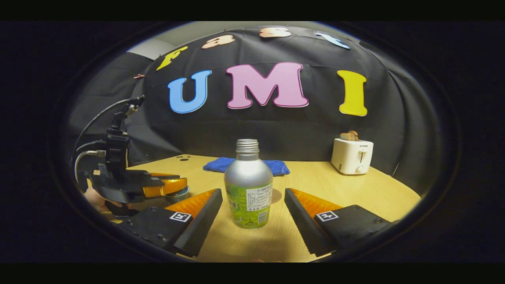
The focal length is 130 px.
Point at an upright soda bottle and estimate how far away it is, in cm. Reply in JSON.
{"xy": [248, 185], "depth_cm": 16.4}
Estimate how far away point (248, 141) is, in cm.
17.3
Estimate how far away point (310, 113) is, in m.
0.548
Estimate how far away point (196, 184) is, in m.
0.415
